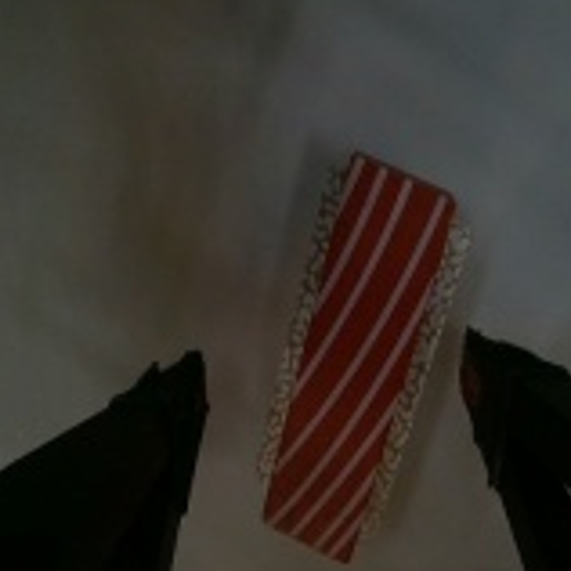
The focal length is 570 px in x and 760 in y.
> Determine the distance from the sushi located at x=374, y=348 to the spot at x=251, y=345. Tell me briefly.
About 5.3 centimetres.
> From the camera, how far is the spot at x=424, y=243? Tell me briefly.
13.0 centimetres.
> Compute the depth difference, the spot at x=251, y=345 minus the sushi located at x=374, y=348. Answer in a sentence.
It's 4.2 centimetres farther away.
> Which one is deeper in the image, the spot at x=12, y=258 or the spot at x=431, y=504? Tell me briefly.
The spot at x=12, y=258.
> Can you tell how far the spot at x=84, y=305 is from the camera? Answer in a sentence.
The camera is 19.5 centimetres from the spot at x=84, y=305.
